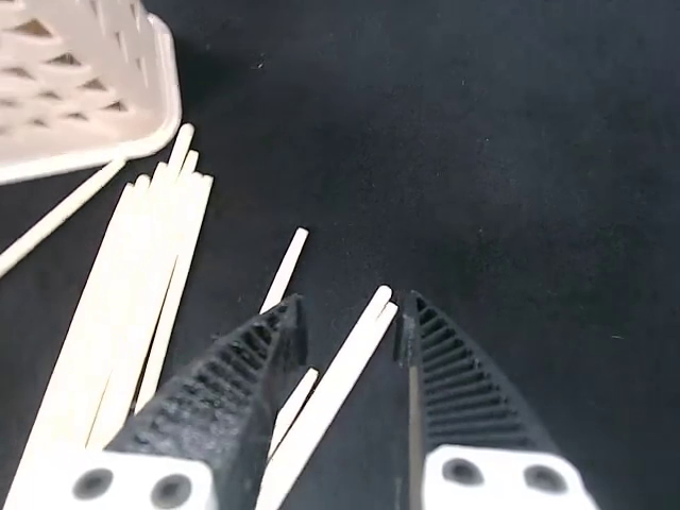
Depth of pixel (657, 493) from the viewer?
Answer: It's about 17.8 cm away.
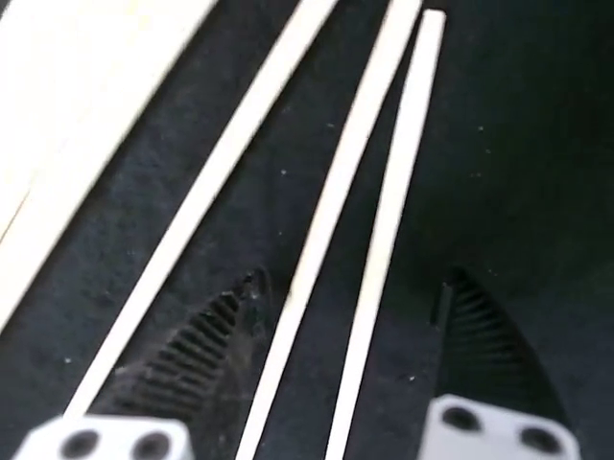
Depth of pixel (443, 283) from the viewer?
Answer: It's about 12.2 cm away.
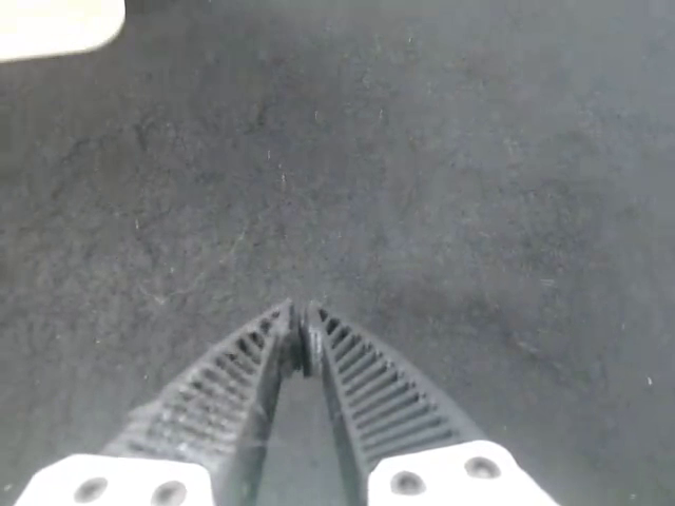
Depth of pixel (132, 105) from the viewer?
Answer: It's about 19.6 cm away.
